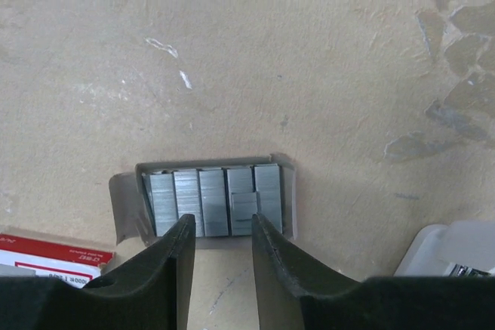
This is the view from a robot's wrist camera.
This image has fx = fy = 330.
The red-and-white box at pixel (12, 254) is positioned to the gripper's left.
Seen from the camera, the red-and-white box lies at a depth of 17.0 centimetres.
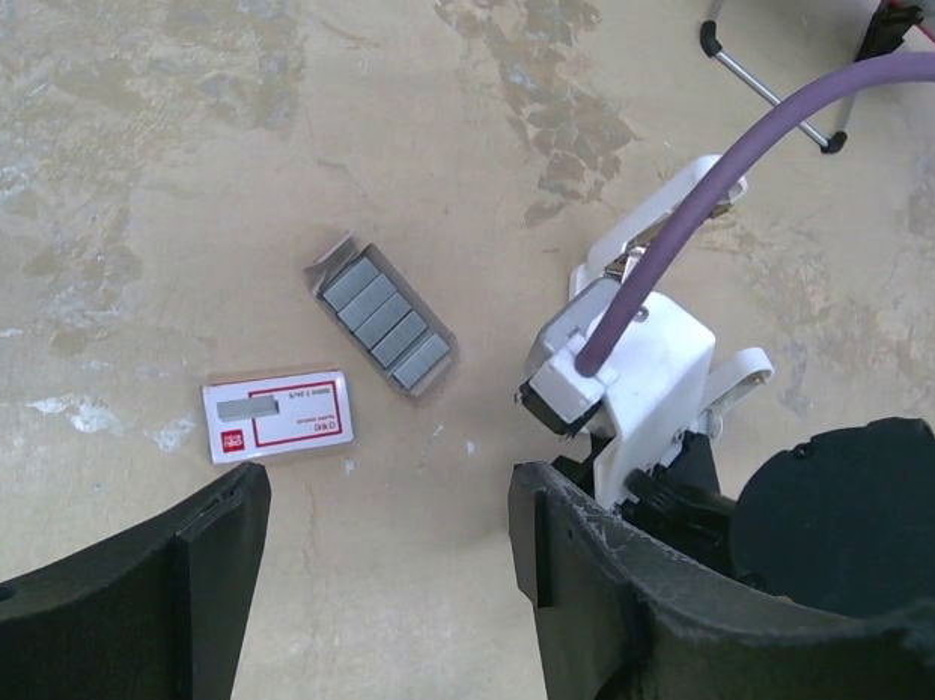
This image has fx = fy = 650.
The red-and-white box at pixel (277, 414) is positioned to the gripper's left.
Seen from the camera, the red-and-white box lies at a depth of 31.1 centimetres.
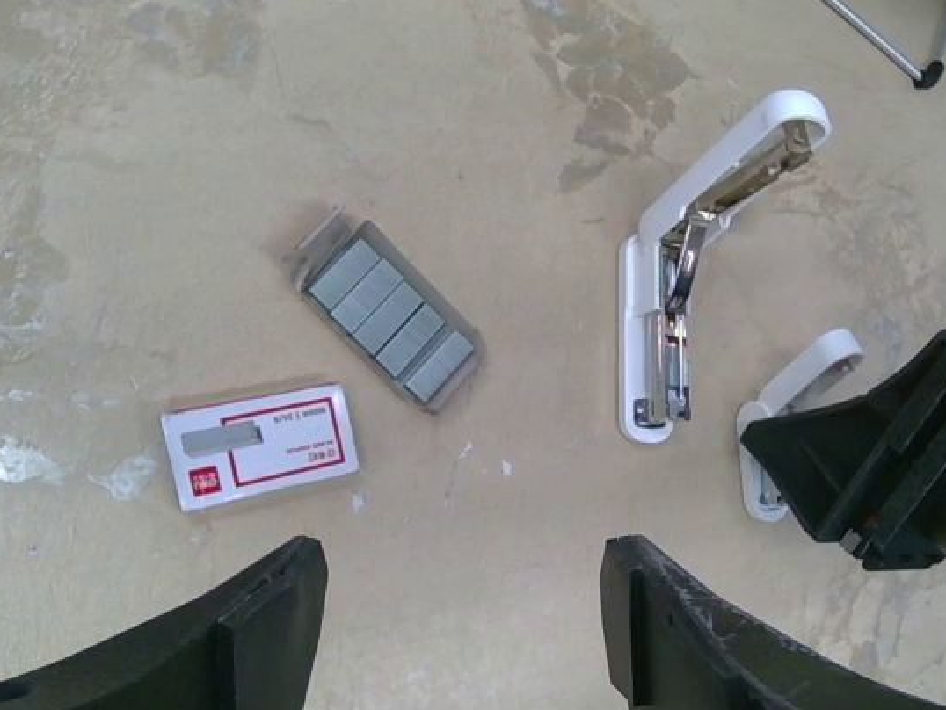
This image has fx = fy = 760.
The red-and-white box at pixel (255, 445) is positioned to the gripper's left.
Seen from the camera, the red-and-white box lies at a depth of 28.7 centimetres.
